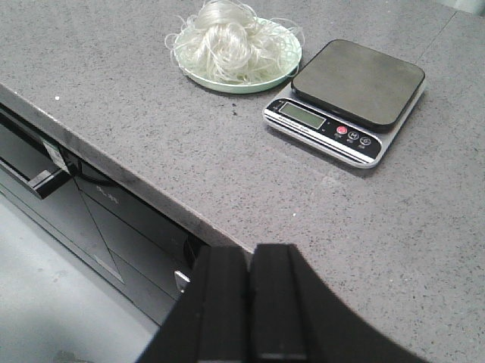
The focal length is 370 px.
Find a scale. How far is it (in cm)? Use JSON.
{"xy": [347, 103], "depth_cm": 44.5}
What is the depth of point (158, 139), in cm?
44.4
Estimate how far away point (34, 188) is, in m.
0.675
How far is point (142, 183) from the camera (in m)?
0.411
